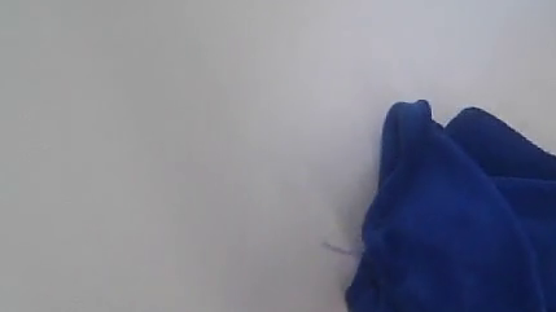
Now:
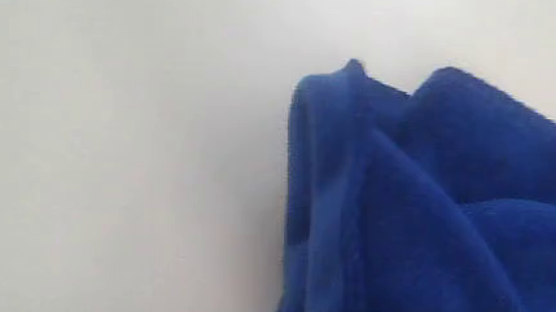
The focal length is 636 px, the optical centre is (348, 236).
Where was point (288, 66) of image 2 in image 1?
[373, 102]
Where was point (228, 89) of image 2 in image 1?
[340, 112]
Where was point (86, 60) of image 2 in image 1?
[262, 90]
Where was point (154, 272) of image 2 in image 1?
[302, 204]
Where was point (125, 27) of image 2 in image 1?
[282, 75]
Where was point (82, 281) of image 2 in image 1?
[265, 204]
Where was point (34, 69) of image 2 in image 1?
[236, 93]
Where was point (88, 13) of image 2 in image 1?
[263, 66]
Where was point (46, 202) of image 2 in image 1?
[245, 162]
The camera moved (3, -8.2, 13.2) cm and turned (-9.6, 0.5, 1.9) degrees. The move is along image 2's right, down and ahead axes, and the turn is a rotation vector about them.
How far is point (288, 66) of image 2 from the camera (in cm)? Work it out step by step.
Match in image 1: (373, 102)
Lens distortion: small
Without the rotation = (373, 102) rotated by (9.6, -0.5, -1.9) degrees = (362, -15)
Parallax in y = -15 − 66 = -81 px
Pixels from centre = -15 − 236 = -251 px
Depth = (focal length × move down − pixels from centre × move ahead) / parallax = (636 × (-8.2) − (-251) × 13.2) / (-81) = (-5215.2 − (-3313.2)) / (-81) = -1902 / (-81) = 23.5 cm
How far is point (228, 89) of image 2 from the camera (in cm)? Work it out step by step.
Match in image 1: (340, 112)
Lens distortion: small
Without the rotation = (340, 112) rotated by (9.6, -0.5, -1.9) degrees = (328, -3)
Parallax in x = 328 − 228 = 100 px
Pixels from centre = 328 − 348 = -20 px
Depth = (focal length × move right − pixels from centre × move ahead) / parallax = (636 × 3 − (-20) × 13.2) / 100 = (1908 − (-264)) / 100 = 2172 / 100 = 21.7 cm
